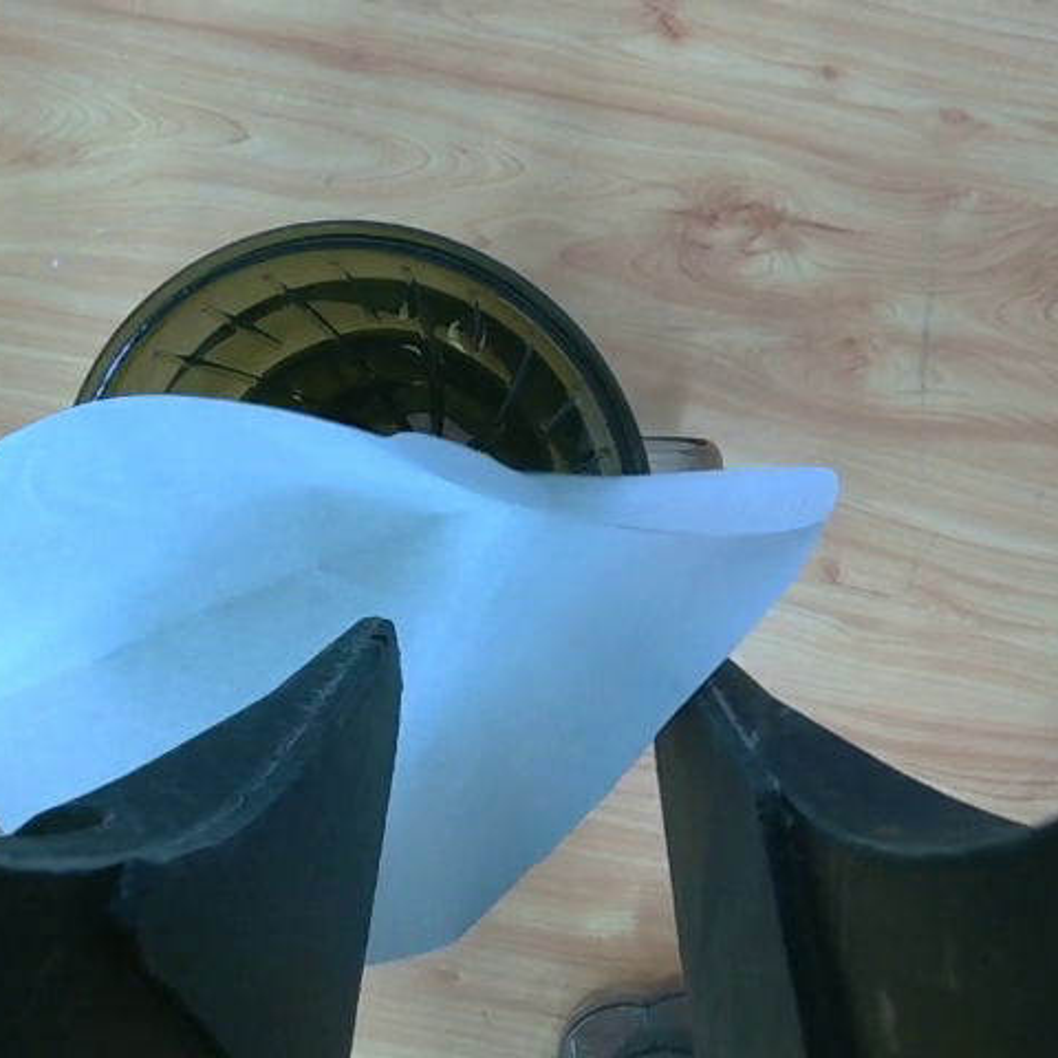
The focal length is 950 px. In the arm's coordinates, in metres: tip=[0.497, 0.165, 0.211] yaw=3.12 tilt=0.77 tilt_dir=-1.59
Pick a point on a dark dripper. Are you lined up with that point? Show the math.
Dark dripper: pixel (349, 331)
Spot straight below the gripper: (486, 637)
Offset right in the picture ≈ -0.026 m
Offset up in the picture ≈ 0.050 m
Picture right, in the arm's axes = (cos(yaw), sin(yaw)) = (cos(3.12), sin(3.12)) = (-1.000, 0.022)
Picture up, in the arm's axes = (-sin(yaw), cos(yaw)) = (-0.022, -1.000)
Move = offset right · picture right + offset up · picture up = -0.026 · (-1.000, 0.022) + 0.050 · (-0.022, -1.000) = (0.025, -0.051) m
Target = tip + move = (0.497, 0.165) + (0.025, -0.051) = (0.522, 0.114) m
Length of the move = √(0.025² + (-0.051)²) = 0.057 m
Lined up (within 0.02 m)? 0.057 ≥ 0.02, so no
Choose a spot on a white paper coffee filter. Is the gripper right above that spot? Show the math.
White paper coffee filter: pixel (371, 574)
Spot straight below the gripper: (486, 637)
Offset right in the picture ≈ -0.017 m
Offset up in the picture ≈ 0.011 m
Picture right, in the arm's axes = (cos(yaw), sin(yaw)) = (cos(3.12), sin(3.12)) = (-1.000, 0.022)
Picture up, in the arm's axes = (-sin(yaw), cos(yaw)) = (-0.022, -1.000)
Move = offset right · picture right + offset up · picture up = -0.017 · (-1.000, 0.022) + 0.011 · (-0.022, -1.000) = (0.017, -0.011) m
Target = tip + move = (0.497, 0.165) + (0.017, -0.011) = (0.514, 0.154) m
Length of the move = √(0.017² + (-0.011)²) = 0.02025 m
Lined up (within 0.02 m)? 0.02025 ≥ 0.02, so no
